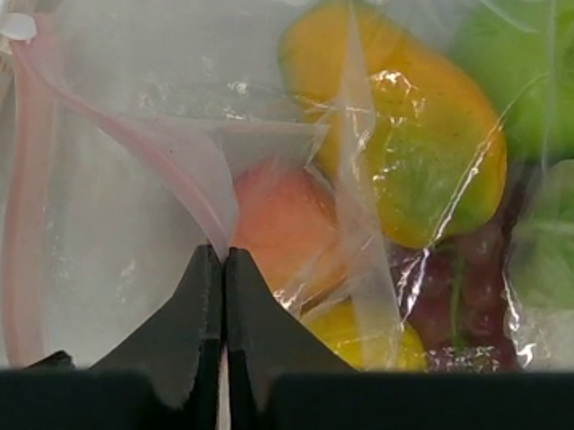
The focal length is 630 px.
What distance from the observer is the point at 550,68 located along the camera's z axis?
24.7cm

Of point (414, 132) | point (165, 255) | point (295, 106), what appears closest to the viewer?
point (414, 132)

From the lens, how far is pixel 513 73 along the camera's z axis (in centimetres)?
24.9

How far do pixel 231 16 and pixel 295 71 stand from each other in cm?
5.5

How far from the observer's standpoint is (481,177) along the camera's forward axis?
0.25 meters

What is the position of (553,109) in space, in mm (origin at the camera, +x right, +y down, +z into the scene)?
(103, -41, 249)

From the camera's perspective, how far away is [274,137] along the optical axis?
0.27 m

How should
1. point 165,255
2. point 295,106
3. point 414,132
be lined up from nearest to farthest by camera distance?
point 414,132
point 295,106
point 165,255

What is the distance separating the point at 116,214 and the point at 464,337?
16.3 cm

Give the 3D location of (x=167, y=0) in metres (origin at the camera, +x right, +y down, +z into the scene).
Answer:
(-0.059, -0.106, 0.301)

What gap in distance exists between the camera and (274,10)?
302 millimetres

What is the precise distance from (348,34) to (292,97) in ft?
0.12

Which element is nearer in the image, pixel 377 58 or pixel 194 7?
pixel 377 58

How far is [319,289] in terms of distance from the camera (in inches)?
9.71

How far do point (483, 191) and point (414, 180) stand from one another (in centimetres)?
2.7

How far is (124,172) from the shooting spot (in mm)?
293

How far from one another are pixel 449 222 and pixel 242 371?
0.18 m

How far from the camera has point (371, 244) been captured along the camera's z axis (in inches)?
9.80

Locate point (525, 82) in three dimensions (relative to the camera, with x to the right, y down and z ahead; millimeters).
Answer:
(92, -51, 248)

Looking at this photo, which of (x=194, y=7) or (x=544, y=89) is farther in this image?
(x=194, y=7)

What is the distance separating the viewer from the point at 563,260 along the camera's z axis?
25.0cm

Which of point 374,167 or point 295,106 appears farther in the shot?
point 295,106

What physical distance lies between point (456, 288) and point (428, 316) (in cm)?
1.6
